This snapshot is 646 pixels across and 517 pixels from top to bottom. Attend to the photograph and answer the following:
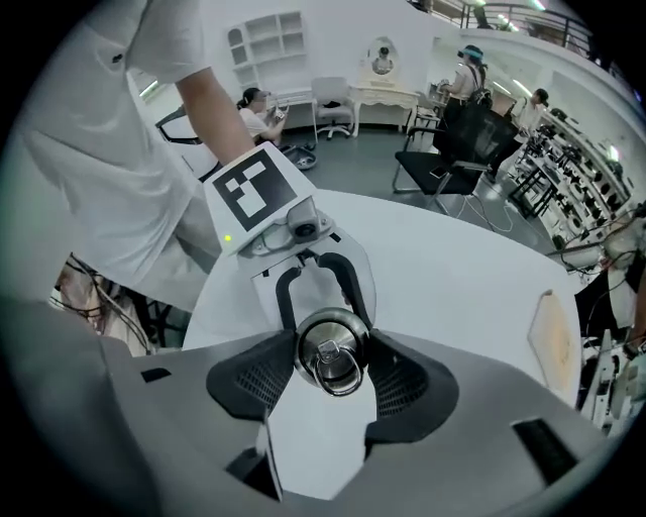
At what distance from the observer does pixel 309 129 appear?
211.7cm

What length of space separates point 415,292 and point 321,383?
0.694 ft

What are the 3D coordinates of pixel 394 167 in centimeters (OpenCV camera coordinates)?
(75.4, -104.9, 154.7)

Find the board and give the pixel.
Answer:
[553, 342]

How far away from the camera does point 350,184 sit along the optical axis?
4.711 feet

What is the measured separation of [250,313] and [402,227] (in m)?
0.34

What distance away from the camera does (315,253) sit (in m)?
0.15

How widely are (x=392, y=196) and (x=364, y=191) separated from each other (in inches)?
10.37

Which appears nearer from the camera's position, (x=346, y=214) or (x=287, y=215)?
(x=287, y=215)

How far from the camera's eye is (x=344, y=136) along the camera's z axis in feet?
6.46

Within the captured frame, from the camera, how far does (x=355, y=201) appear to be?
1.125 ft

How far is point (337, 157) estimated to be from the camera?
5.547 feet

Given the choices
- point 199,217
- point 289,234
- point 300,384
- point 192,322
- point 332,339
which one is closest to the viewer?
point 332,339

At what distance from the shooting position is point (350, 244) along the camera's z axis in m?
0.15

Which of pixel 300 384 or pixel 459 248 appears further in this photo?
pixel 459 248

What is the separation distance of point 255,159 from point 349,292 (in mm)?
158

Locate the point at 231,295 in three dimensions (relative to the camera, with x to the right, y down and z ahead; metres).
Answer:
(-0.188, 0.073, 0.262)

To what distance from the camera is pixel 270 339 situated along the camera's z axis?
0.297ft
